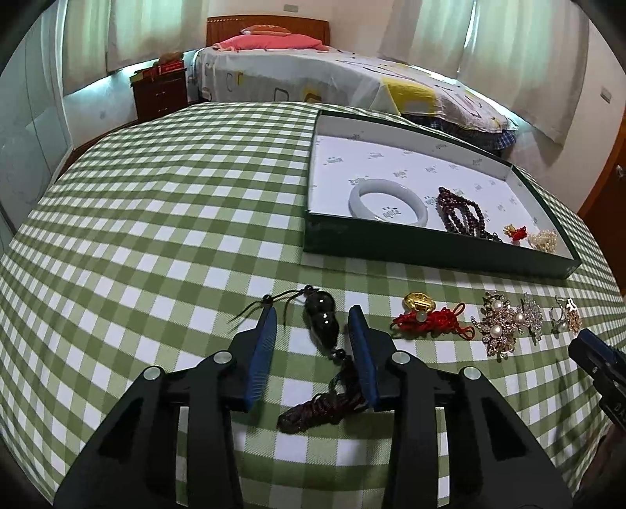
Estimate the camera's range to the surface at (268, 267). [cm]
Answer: About 15.1 centimetres.
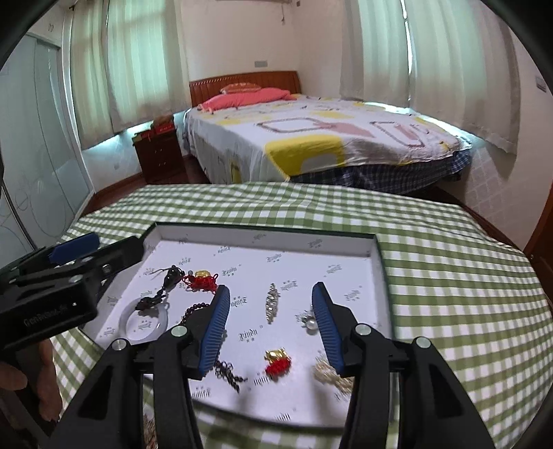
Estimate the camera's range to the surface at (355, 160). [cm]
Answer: About 54.6 centimetres.
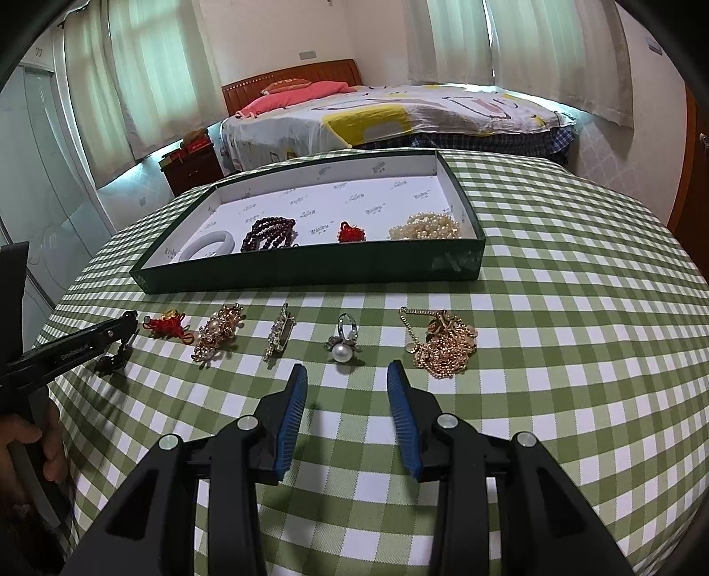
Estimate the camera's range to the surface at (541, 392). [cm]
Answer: About 11.3 centimetres.
